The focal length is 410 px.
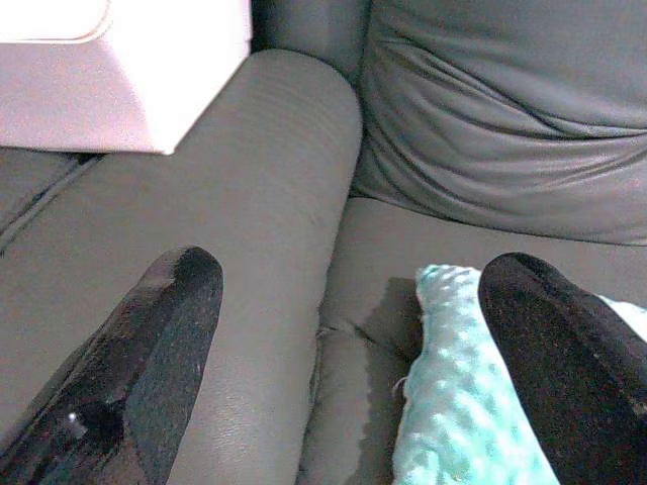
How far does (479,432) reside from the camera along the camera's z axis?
10.92 inches

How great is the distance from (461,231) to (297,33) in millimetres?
391

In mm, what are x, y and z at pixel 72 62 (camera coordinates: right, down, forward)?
(-179, -128, 285)

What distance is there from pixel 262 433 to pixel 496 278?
224 millimetres

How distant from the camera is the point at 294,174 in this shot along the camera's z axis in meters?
0.434

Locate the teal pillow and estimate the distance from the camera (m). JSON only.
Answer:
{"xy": [456, 403], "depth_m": 0.295}

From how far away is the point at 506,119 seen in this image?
55.5 centimetres

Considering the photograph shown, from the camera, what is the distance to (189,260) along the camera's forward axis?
0.306ft

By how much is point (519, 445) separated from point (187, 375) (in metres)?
0.266

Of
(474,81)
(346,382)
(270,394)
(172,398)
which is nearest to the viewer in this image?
(172,398)

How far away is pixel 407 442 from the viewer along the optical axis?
11.61 inches

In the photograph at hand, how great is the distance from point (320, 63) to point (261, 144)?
260mm

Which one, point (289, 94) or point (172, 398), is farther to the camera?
point (289, 94)

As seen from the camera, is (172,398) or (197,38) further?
(197,38)

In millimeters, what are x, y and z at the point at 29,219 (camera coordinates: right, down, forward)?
(-234, -19, 319)

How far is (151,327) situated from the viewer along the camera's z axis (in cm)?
6.7

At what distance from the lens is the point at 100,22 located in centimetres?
24.6

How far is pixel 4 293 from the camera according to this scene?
263 mm
